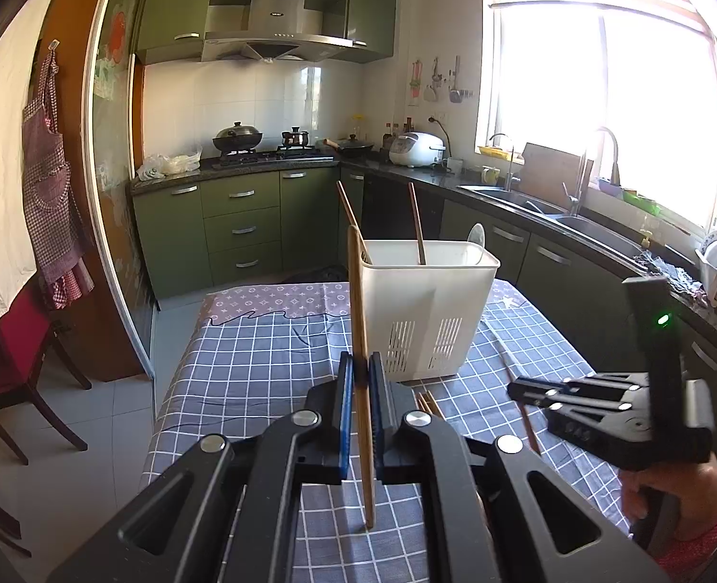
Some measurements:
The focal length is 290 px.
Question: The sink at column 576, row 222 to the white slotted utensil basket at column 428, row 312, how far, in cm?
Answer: 108.2 centimetres

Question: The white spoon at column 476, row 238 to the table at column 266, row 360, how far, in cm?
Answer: 29.6 centimetres

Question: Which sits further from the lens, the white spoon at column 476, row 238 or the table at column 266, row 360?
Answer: The table

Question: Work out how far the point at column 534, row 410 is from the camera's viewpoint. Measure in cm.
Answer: 29.3 centimetres

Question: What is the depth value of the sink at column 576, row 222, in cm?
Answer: 92.9 centimetres

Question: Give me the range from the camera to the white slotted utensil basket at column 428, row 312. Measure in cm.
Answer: 28.4 centimetres

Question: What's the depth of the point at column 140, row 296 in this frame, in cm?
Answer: 123.7 centimetres

